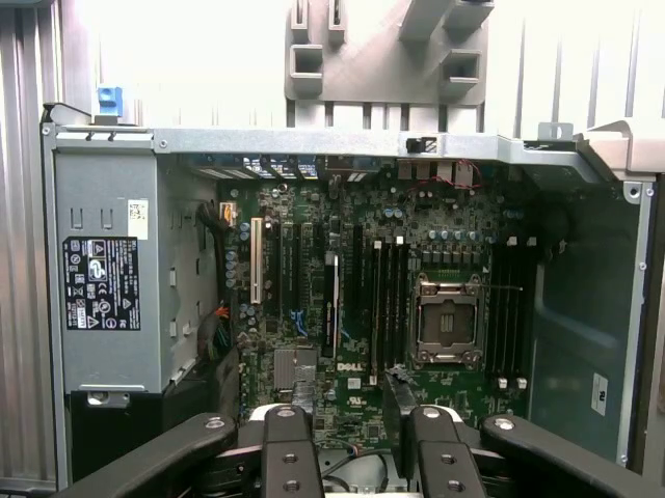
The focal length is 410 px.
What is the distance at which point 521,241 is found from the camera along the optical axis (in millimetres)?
417

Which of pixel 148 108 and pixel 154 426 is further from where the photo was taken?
pixel 148 108

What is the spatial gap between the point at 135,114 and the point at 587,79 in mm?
478

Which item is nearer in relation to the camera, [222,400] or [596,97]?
[222,400]

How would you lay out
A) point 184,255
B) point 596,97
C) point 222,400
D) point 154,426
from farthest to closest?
point 596,97 → point 222,400 → point 184,255 → point 154,426

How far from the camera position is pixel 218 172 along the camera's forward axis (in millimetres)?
344

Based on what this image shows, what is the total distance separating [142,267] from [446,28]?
36.9 centimetres

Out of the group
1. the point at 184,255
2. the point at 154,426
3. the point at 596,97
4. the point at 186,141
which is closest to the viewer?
the point at 186,141

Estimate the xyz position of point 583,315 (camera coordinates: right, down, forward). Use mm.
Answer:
(215, 53, 346)

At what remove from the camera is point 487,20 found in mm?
417

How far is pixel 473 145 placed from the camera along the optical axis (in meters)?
0.26

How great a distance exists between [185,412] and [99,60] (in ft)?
1.21

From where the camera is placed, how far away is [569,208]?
0.36 m

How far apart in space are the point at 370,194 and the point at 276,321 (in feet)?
0.53

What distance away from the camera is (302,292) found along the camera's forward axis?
423 millimetres

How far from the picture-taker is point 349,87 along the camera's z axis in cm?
42.1

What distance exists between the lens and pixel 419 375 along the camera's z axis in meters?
0.43

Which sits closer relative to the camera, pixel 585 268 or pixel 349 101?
pixel 585 268

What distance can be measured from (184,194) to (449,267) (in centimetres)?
26.5

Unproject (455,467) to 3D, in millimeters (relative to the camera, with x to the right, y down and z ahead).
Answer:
(25, 43, 81)

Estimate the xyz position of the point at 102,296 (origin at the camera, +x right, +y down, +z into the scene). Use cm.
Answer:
(-15.5, 2.9, 27.4)

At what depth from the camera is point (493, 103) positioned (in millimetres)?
429

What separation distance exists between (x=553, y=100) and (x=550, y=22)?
0.260 feet
